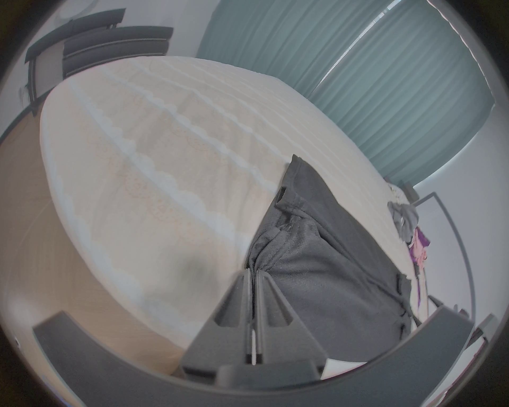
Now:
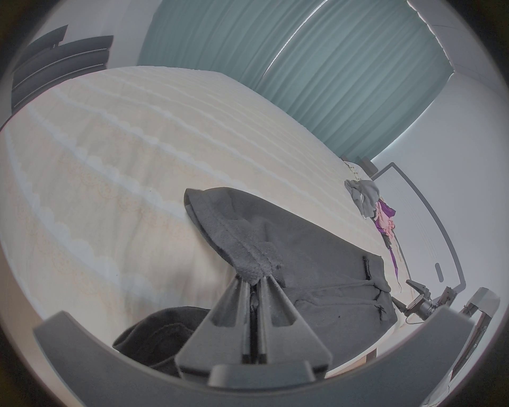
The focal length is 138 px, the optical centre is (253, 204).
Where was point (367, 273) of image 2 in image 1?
[398, 290]
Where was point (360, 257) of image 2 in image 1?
[394, 274]
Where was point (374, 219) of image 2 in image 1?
[409, 245]
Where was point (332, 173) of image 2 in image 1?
[378, 192]
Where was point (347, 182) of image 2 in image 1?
[390, 203]
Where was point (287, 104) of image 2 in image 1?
[338, 116]
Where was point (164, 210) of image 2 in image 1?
[266, 187]
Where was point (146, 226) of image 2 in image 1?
[254, 196]
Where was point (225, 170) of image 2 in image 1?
hidden
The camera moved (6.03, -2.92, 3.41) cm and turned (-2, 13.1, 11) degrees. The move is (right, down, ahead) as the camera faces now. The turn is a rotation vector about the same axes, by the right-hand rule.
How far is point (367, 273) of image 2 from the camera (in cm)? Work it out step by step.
In image 1: (398, 290)
Lens distortion: too large to triangulate
Depth ≈ 24.1 cm
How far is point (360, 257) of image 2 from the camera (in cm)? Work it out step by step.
In image 1: (394, 274)
Lens distortion: too large to triangulate
Depth ≈ 26.8 cm
